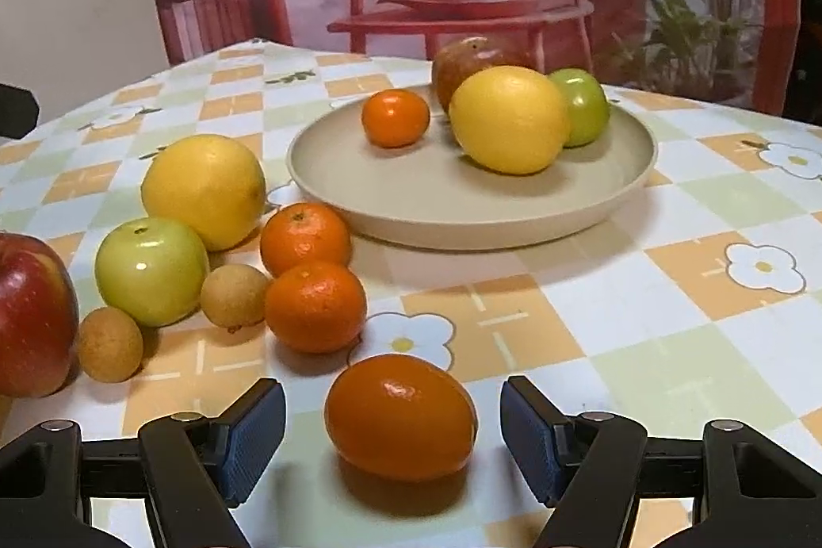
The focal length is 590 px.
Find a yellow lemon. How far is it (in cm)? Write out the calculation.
Pixel: (510, 119)
Edges: (451, 99), (567, 138)
Size in pixels = √((567 - 451)² + (138 - 99)²) = 122 px
Physical size ≈ 6.3 cm
Depth = focal length × physical size / size in pixels = 590 × 6.3 / 122 = 30.5 cm
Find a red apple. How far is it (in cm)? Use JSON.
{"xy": [4, 302], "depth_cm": 17.8}
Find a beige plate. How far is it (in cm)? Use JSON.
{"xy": [426, 198], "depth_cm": 30.4}
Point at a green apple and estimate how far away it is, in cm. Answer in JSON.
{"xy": [153, 262], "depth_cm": 22.1}
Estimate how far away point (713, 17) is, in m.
0.97
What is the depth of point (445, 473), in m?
0.15
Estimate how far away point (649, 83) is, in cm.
104.2
